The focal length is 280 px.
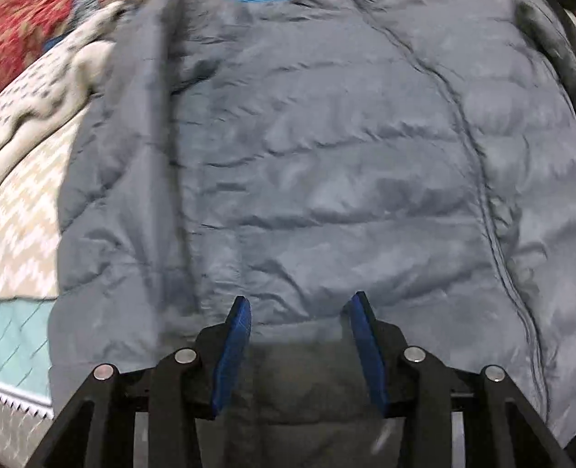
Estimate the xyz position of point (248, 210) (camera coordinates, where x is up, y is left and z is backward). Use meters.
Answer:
(0.014, 0.024, -0.165)

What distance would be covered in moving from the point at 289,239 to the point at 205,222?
0.053 metres

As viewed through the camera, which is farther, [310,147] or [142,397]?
[310,147]

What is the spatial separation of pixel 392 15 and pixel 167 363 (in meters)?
0.360

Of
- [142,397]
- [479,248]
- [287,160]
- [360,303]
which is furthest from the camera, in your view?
[287,160]

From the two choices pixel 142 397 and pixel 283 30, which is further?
pixel 283 30

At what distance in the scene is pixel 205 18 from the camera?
216 millimetres

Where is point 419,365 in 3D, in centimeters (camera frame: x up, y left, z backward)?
(-3.7, -3.7, -6.7)

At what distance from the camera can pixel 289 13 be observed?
22.5 cm

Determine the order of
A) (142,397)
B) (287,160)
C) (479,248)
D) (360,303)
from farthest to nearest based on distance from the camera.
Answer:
(287,160), (479,248), (360,303), (142,397)

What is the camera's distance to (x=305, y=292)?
5.55 inches

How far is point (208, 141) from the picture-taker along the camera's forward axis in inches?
7.61

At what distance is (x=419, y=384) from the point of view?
0.060 m

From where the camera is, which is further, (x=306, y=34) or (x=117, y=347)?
(x=306, y=34)

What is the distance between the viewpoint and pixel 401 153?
0.580 feet

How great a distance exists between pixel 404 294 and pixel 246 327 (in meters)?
0.082

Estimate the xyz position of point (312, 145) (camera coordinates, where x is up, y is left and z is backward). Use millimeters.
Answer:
(60, -16, -183)

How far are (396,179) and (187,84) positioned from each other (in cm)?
18.6

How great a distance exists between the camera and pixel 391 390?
0.209ft

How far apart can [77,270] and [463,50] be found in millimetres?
394

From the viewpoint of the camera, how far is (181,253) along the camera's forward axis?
15.3 centimetres

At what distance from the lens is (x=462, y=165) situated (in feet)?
0.557

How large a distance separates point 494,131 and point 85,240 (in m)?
0.330
